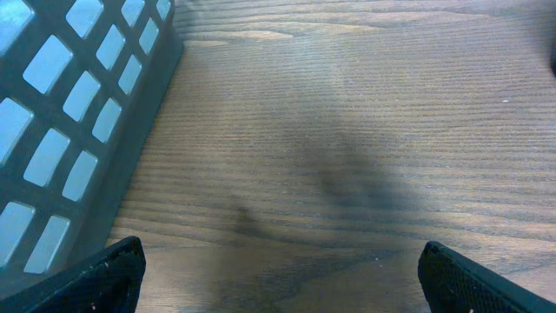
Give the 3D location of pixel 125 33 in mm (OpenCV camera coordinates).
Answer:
(-96, -77, 174)

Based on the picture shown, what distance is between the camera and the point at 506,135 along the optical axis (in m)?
0.179

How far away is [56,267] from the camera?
139 mm

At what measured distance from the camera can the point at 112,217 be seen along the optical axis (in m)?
0.190

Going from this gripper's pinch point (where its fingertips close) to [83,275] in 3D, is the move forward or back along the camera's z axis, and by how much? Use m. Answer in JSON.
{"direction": "back", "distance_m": 0.024}

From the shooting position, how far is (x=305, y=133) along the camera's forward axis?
20.3 centimetres

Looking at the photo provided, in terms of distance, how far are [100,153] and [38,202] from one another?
0.043m

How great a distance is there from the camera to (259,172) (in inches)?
7.63

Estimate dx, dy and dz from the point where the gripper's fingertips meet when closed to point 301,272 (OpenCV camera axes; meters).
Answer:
(0.013, 0.032, 0.065)

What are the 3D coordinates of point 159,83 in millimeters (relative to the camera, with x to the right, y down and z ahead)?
(-96, -59, 225)

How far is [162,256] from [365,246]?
125mm

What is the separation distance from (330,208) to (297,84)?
103 mm

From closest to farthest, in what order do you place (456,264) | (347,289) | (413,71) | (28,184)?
1. (456,264)
2. (28,184)
3. (347,289)
4. (413,71)

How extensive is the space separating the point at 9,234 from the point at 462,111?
25.7 cm

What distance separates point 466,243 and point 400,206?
0.125ft

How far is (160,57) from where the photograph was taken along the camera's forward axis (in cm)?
21.9

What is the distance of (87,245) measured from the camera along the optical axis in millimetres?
167

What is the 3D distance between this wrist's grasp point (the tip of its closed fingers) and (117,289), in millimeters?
50

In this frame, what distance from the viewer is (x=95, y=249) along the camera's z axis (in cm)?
17.6

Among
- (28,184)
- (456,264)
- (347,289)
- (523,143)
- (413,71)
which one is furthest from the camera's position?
(413,71)

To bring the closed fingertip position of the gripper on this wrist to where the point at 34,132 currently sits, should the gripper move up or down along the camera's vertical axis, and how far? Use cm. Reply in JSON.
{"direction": "up", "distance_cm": 4.4}

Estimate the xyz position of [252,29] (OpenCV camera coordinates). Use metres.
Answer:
(-0.026, -0.119, 0.264)

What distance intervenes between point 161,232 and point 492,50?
0.272 m

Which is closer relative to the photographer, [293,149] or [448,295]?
[448,295]

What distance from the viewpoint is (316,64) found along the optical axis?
0.231 meters

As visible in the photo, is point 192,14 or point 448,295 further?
point 192,14

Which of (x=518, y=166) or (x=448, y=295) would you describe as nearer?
(x=448, y=295)
